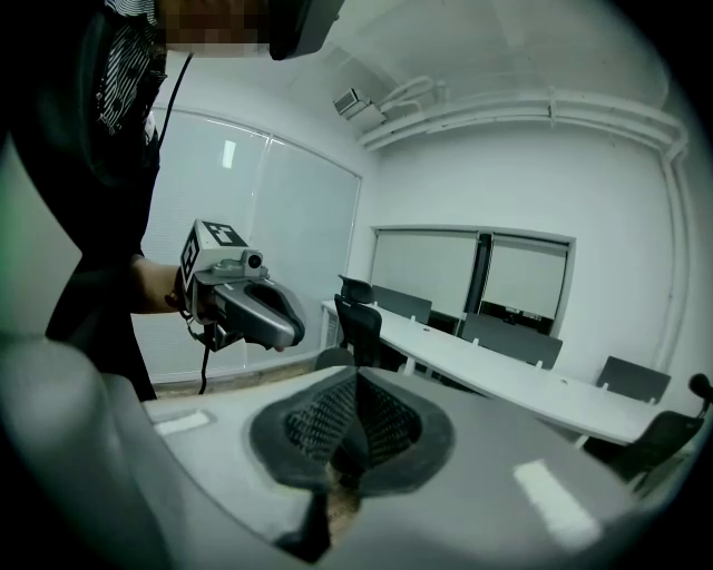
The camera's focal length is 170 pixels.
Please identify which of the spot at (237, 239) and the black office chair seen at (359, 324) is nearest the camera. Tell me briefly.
Closer: the spot at (237, 239)
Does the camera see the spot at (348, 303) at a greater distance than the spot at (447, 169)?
no
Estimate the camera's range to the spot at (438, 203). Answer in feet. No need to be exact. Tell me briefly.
Roughly 5 feet from the viewpoint.
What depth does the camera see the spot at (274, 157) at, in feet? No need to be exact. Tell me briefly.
Roughly 4 feet from the viewpoint.
